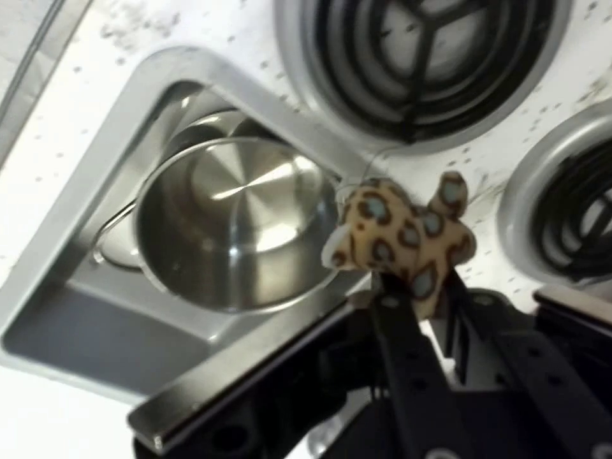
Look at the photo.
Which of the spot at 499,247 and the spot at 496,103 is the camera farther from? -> The spot at 499,247.
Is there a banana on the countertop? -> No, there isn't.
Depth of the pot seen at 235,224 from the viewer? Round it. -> 34 cm.
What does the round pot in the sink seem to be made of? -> Shiny metal
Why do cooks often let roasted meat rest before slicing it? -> Resting helps the meat keep more of its juices when it is cut.
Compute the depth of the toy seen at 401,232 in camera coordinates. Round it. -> 14 cm.
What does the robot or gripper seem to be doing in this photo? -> It seems to be moving a spotted plush toy near a pot in a sink.
